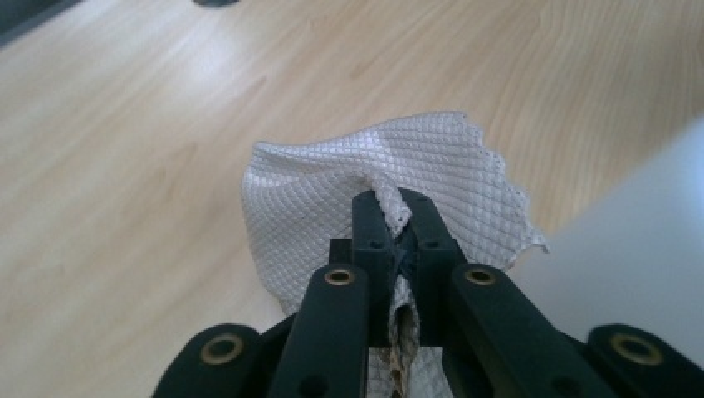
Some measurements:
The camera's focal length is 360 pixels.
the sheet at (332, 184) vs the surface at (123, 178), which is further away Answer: The surface at (123, 178).
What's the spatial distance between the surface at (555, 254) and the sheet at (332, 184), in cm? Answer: Roughly 15.4 cm.
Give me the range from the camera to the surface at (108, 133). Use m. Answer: Roughly 0.237 m.
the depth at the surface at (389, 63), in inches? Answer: Roughly 10.7 in.
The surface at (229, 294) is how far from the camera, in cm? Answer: Roughly 18.9 cm.
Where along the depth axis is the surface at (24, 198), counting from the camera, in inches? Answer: Roughly 8.4 in.
